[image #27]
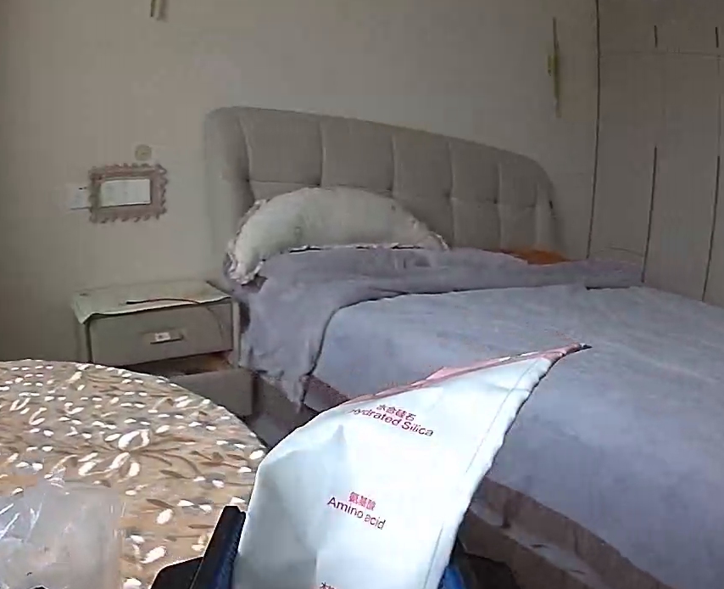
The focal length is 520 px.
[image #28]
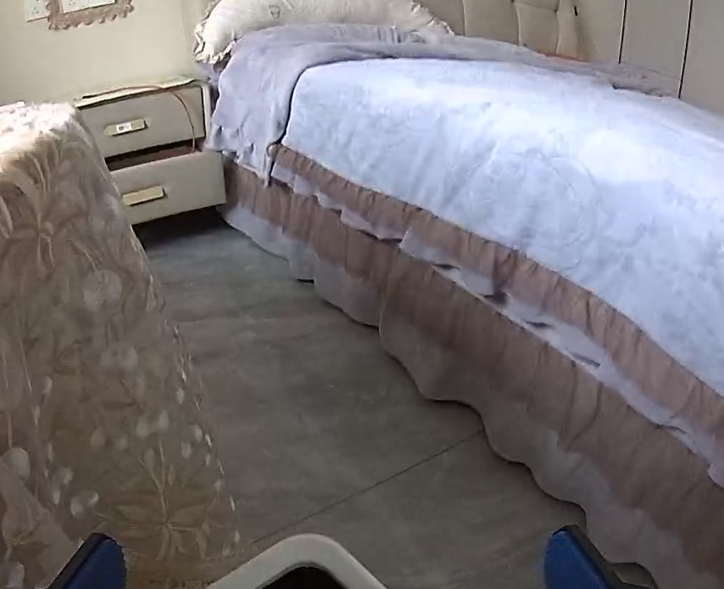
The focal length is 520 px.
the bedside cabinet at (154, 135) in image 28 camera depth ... 1.26 metres
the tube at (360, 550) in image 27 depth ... 0.09 metres
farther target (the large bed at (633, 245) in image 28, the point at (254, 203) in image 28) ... The point at (254, 203) in image 28
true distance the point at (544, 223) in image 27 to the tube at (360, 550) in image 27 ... 2.80 metres
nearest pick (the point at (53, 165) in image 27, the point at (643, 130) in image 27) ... The point at (53, 165) in image 27
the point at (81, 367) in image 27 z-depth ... 0.60 metres
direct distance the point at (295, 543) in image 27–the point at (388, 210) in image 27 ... 1.84 metres
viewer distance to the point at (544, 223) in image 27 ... 2.68 metres
